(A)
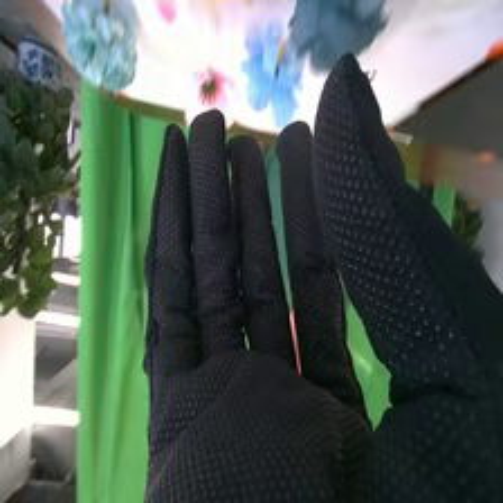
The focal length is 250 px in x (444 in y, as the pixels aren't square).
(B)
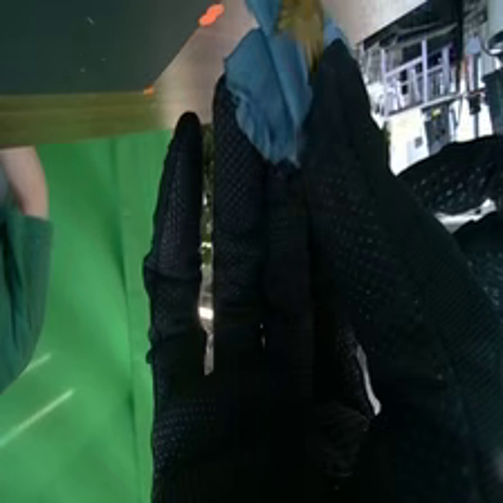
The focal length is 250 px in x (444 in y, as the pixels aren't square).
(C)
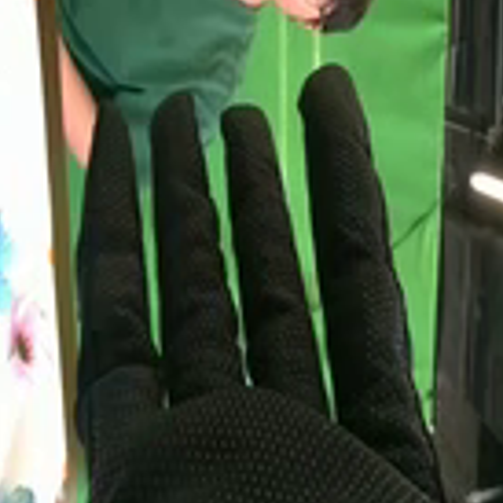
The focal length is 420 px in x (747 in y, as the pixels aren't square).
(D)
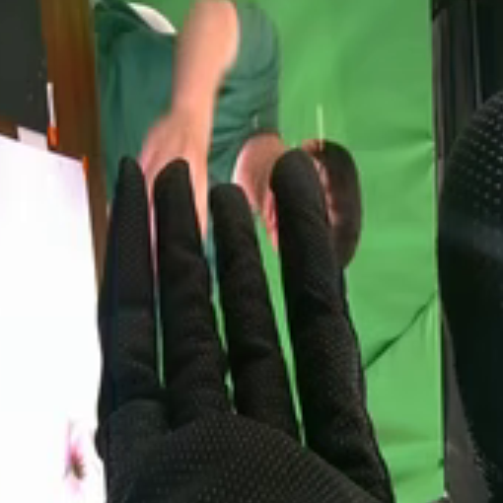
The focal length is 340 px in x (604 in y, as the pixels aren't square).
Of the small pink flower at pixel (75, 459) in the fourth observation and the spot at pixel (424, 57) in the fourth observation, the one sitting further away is the spot at pixel (424, 57) in the fourth observation.
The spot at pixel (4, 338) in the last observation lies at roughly 0.24 metres from the camera.
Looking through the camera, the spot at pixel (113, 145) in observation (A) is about 1.26 metres away.
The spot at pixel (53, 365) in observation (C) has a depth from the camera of 0.43 metres.
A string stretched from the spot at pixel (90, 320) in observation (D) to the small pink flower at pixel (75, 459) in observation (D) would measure 0.09 metres.
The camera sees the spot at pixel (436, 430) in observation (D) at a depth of 1.42 metres.
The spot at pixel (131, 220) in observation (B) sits 1.18 metres from the camera.
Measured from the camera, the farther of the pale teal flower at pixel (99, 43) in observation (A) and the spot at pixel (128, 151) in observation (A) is the spot at pixel (128, 151) in observation (A).
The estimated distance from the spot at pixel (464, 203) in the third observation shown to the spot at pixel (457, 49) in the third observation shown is 0.69 metres.
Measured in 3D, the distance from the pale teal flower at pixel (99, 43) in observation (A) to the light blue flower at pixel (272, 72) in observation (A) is 0.11 metres.
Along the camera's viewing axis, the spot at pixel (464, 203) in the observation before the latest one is 2.73 metres out.
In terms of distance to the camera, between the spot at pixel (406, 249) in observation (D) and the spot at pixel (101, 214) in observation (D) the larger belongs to the spot at pixel (406, 249) in observation (D).
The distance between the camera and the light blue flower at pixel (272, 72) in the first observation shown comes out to 0.18 metres.
